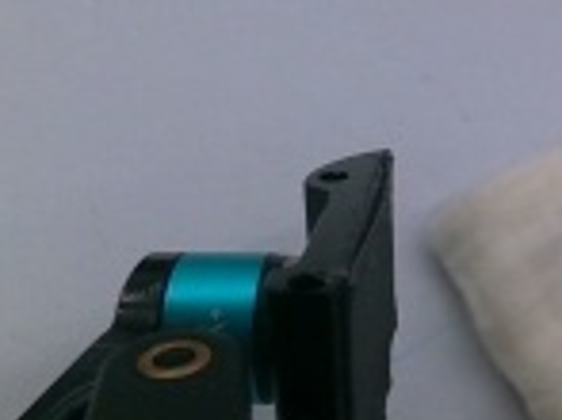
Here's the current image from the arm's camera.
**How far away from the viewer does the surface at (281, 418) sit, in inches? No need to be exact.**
around 3 inches

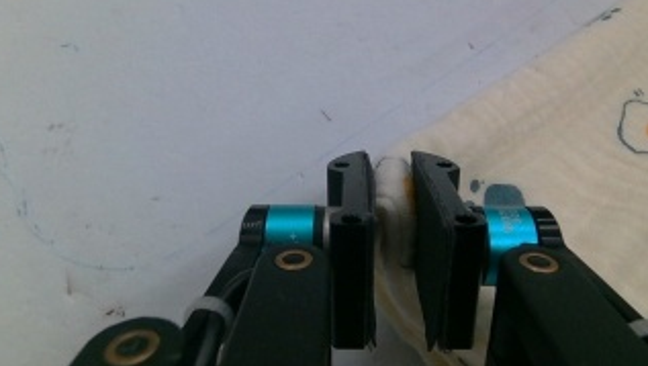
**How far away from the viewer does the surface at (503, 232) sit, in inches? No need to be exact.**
around 3 inches

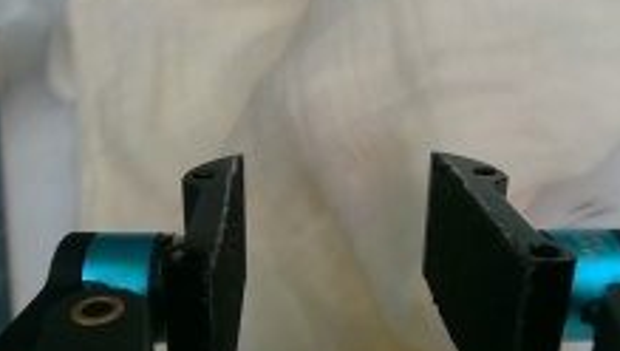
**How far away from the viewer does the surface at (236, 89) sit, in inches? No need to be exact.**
around 8 inches

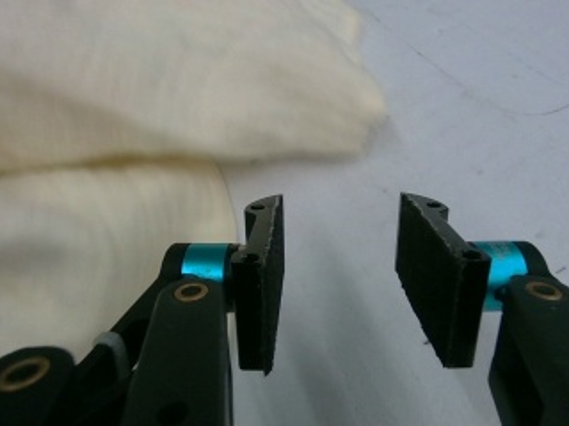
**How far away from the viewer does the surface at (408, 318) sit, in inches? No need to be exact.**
around 5 inches

